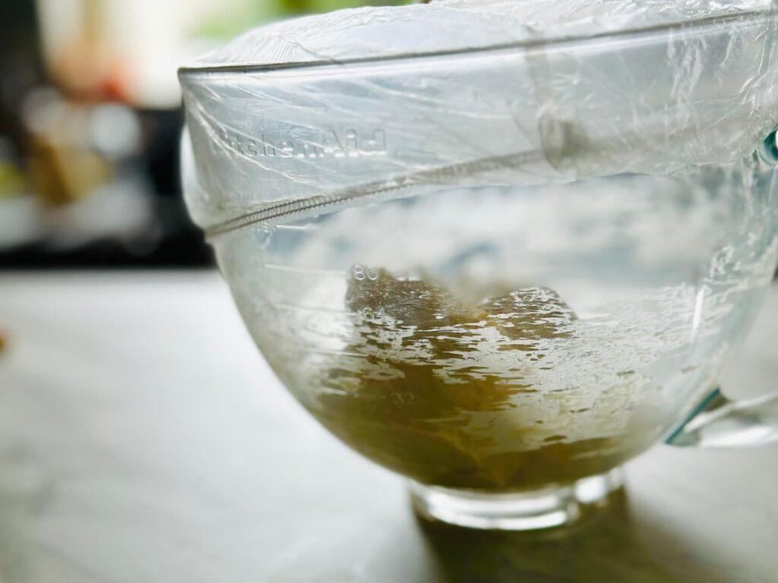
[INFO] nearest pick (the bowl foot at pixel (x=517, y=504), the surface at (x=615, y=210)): The bowl foot at pixel (x=517, y=504)
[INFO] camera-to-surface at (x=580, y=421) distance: 50.3 cm
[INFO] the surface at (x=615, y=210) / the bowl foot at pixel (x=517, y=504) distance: 19.0 cm
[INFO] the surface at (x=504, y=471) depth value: 52.0 cm
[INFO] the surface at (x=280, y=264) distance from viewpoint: 52.5 cm
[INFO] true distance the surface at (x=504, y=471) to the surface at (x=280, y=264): 12.3 cm
